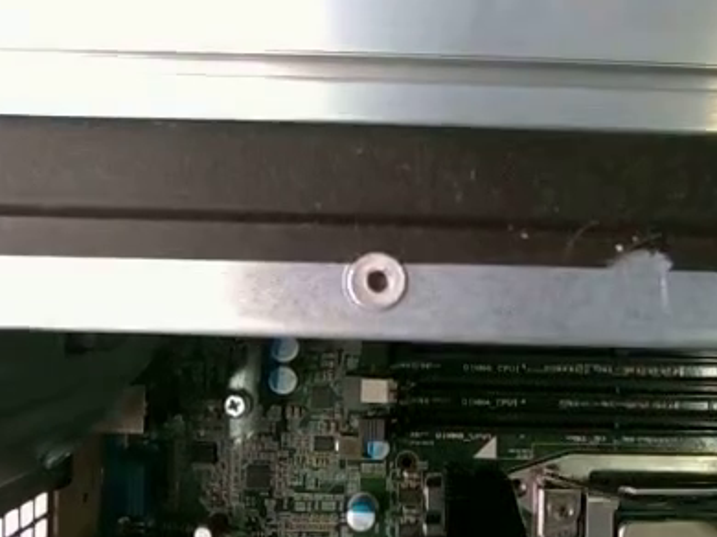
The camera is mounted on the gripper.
(1) How far is the motherboard at pixel <274, 447> from where the picture was taken?
1. 8.6 inches
2. 4.7 inches
Solution: 1
(2) Checking: how far is pixel <219, 449> from the case wall at pixel <460, 285>?
1. 6.8 inches
2. 13.3 inches
Solution: 1
(3) Estimate how far from the lens the case wall at pixel <460, 285> is.
1. 20.8 inches
2. 10.3 inches
3. 5.1 inches
4. 2.5 inches
Solution: 4
